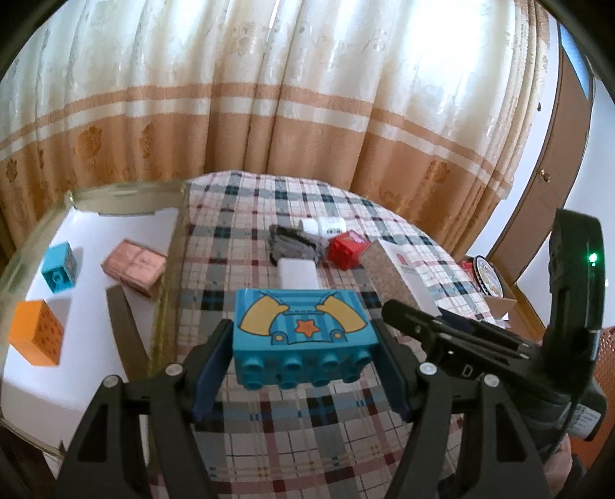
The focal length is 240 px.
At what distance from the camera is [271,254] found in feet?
0.850

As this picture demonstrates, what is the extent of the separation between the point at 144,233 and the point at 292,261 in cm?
17.6

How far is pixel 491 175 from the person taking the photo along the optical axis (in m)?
0.528

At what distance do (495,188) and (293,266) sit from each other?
29.95 inches

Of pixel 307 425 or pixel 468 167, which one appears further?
pixel 468 167

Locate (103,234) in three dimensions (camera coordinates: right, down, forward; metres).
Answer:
(-0.237, -0.034, 0.208)

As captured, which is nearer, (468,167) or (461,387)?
(461,387)

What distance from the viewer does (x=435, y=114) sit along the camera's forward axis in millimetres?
448

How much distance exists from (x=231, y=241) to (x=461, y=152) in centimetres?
68.7

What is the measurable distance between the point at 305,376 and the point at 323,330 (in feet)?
0.077

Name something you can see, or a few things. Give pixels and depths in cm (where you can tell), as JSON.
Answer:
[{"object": "shallow tray", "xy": [34, 238]}, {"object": "blue toy block", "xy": [302, 338], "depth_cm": 9.2}, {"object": "orange block", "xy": [37, 332]}, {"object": "small blue cube", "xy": [58, 267]}, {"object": "pink box", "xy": [134, 266], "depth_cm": 17.0}]

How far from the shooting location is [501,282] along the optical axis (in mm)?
861

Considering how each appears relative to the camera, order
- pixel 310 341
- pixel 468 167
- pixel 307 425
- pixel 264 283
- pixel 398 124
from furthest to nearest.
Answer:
pixel 468 167
pixel 398 124
pixel 264 283
pixel 307 425
pixel 310 341

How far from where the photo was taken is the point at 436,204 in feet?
2.149

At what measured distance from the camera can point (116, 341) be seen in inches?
4.41

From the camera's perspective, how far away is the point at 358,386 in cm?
17.1

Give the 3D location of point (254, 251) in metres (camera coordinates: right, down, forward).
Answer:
(-0.054, -0.013, 0.270)

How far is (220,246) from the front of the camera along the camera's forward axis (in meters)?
0.264
